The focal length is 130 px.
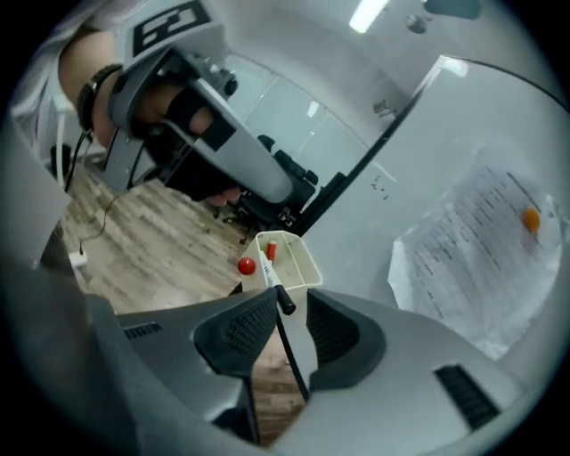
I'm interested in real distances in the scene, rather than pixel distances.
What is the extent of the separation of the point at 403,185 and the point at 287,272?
24.1 cm

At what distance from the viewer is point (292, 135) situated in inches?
87.75

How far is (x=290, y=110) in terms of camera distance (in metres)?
2.027

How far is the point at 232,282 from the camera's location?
1.118m

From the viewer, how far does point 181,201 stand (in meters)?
1.397

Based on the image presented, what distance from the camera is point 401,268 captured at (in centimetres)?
14.3

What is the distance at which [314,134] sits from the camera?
7.266 feet

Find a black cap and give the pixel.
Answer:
(279, 294)

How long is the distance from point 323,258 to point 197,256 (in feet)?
4.063

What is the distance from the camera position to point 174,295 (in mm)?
724

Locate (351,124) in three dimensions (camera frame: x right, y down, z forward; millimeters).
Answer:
(1200, -1933, 2089)

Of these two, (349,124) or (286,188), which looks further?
(349,124)

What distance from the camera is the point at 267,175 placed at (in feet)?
0.296

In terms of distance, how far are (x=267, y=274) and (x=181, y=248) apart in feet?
4.100

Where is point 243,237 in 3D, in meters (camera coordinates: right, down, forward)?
(-0.577, 0.158, 1.669)

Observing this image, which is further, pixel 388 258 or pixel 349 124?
pixel 349 124

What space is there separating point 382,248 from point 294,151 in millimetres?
2603

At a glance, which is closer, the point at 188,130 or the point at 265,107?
the point at 188,130
